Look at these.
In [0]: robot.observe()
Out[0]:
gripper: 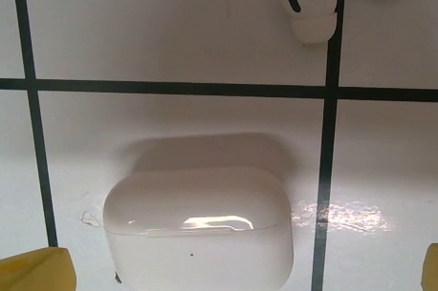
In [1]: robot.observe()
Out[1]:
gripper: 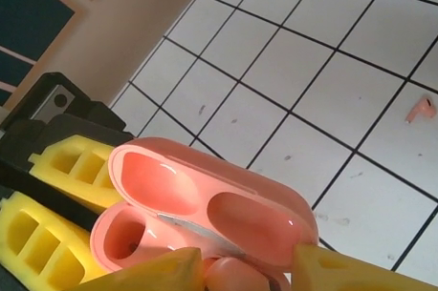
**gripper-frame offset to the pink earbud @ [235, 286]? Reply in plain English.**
Approximately 0.3 cm to the left, 0.5 cm down and 0.3 cm back.

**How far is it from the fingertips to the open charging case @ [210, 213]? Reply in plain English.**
Looks like 1.6 cm.

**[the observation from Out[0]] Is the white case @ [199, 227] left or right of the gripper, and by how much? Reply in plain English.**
About 1.4 cm to the left.

